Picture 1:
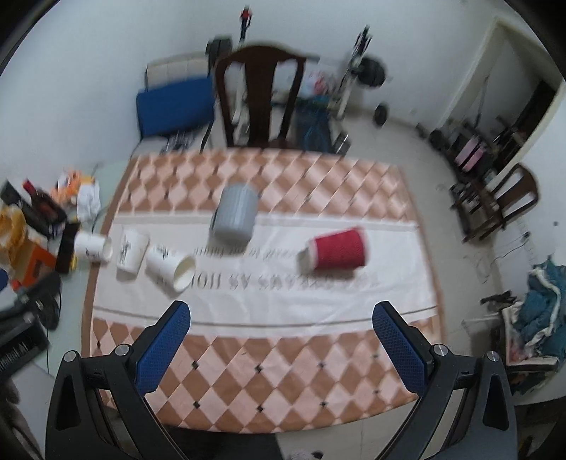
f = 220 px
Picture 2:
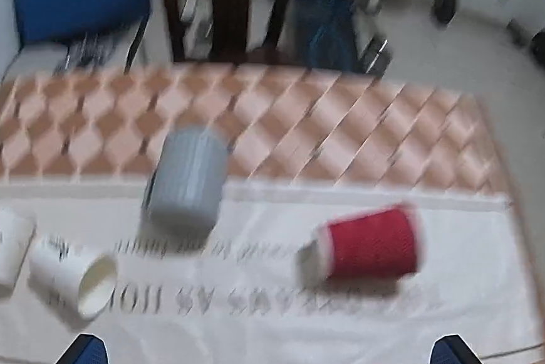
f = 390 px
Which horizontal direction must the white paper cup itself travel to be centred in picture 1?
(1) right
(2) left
1
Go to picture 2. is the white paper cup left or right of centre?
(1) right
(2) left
2
